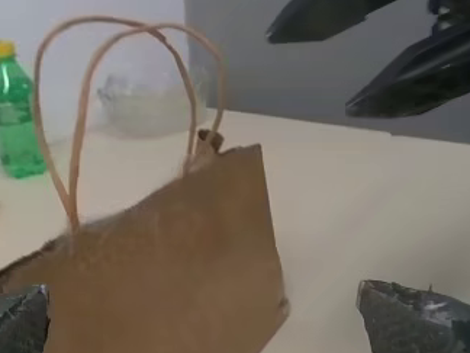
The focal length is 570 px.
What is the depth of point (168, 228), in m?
0.290
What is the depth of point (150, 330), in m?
0.285
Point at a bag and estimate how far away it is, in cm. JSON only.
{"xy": [167, 294], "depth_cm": 29.5}
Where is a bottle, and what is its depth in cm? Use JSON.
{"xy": [9, 87], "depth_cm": 67.1}
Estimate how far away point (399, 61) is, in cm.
20.1
